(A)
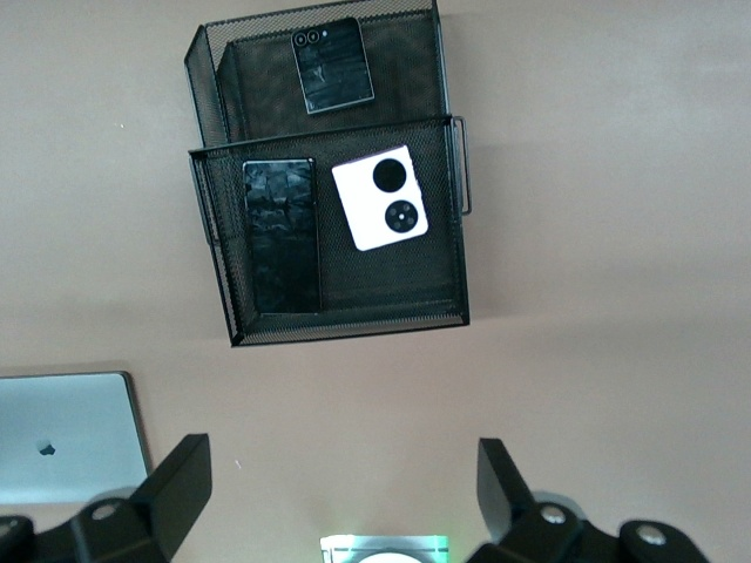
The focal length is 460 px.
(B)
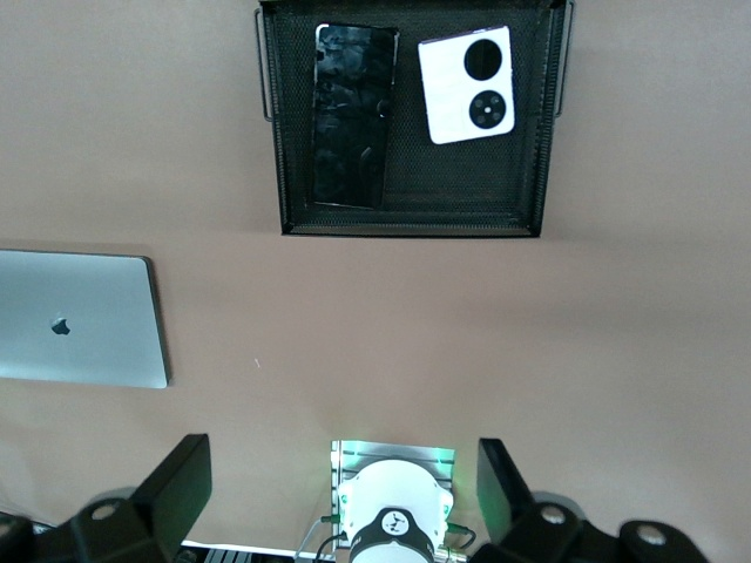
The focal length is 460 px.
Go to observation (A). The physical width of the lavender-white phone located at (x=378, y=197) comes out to 7.4 cm.
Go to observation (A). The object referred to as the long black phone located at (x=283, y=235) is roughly 15.4 cm long.
